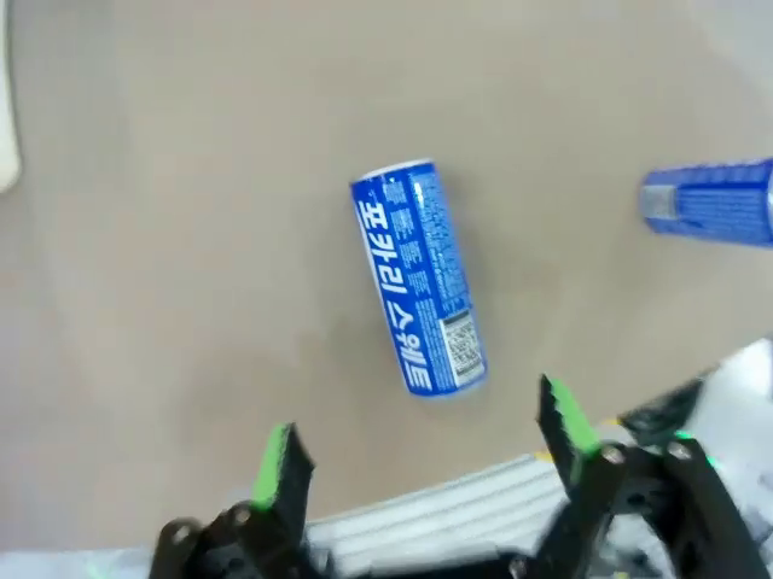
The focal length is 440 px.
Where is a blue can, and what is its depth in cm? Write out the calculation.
Pixel: (401, 208)
Edge pixels: (390, 167), (453, 394)
Apparent size = √((453 − 390)² + (394 − 167)²) = 236 px
Physical size ≈ 13.0 cm
Depth = focal length × physical size / apparent size = 440 × 13.0 / 236 = 24.2 cm
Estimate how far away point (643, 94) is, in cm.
26.9
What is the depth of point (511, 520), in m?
0.481
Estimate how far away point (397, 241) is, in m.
0.230
